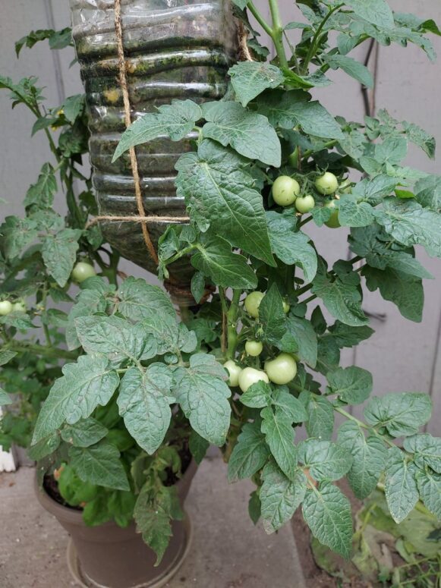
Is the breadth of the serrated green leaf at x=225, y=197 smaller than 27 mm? Nope.
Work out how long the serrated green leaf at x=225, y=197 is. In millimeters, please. 118 mm.
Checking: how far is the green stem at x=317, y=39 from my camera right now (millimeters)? 794 mm.
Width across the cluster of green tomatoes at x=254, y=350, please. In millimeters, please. 69 mm.
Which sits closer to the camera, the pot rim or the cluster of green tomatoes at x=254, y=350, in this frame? The cluster of green tomatoes.
